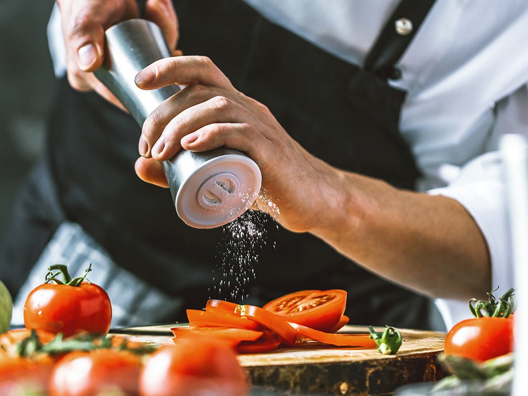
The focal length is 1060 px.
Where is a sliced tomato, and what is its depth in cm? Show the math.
Position in the image: (257, 317)
Opposite edges: (210, 299), (296, 333)
Apparent span = sqrt((296 - 210)^2 + (333 - 299)^2) = 92 px
True span: about 7.0 cm
Distance = focal length * true span / apparent span = 1060 * 7.0 / 92 = 80.7 cm
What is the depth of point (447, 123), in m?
1.089
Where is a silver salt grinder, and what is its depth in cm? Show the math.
Position in the image: (186, 170)
Opposite edges: (109, 27), (233, 219)
Apparent span = sqrt((233 - 109)^2 + (219 - 27)^2) = 229 px
True span: about 16.5 cm
Distance = focal length * true span / apparent span = 1060 * 16.5 / 229 = 76.4 cm
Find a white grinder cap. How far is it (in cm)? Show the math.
Position in the image: (219, 191)
Opposite edges: (180, 217), (257, 165)
Apparent span = sqrt((257 - 180)^2 + (217 - 165)^2) = 93 px
True span: about 6.6 cm
Distance = focal length * true span / apparent span = 1060 * 6.6 / 93 = 75.2 cm
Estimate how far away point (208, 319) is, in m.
0.828
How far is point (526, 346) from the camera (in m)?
0.475
